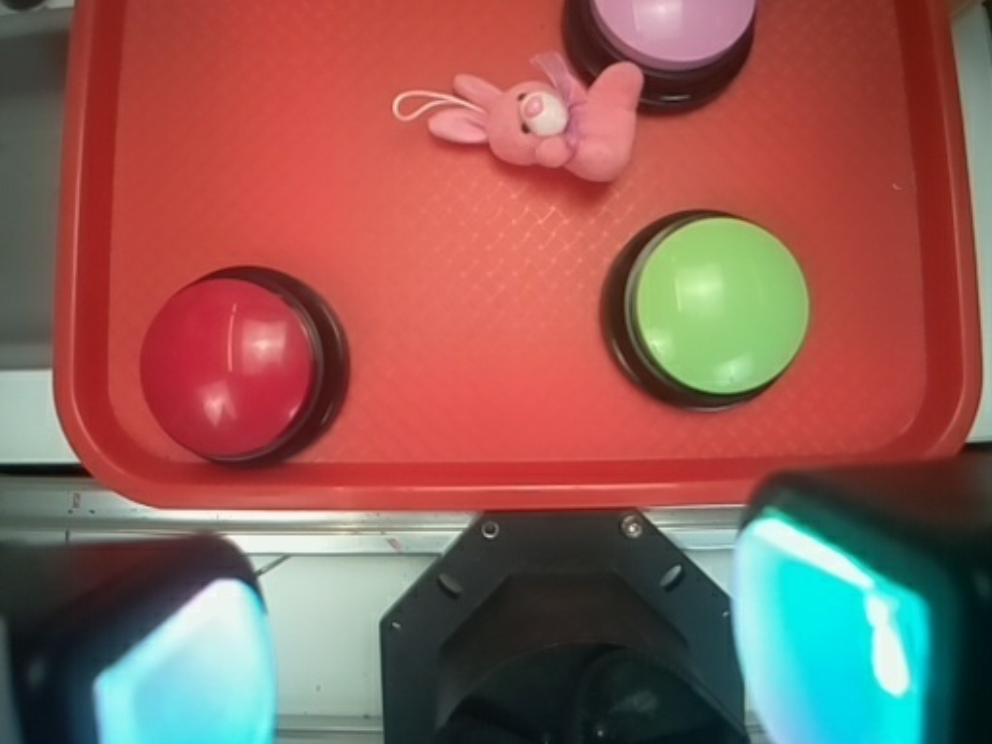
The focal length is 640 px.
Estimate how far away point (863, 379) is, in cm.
28.9
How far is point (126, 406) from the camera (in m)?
0.280
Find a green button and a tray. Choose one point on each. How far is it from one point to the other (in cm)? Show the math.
Green button: at (716, 308), depth: about 25.2 cm
Tray: at (308, 200), depth: about 28.5 cm
Difference in the image plane: about 18.0 cm
Depth difference = 28.5 - 25.2 = 3.3 cm
Straight-line distance = sqrt(difference in the image plane^2 + depth difference^2) = sqrt(18.0^2 + 3.3^2) = 18.3 cm
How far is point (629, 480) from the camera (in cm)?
27.2
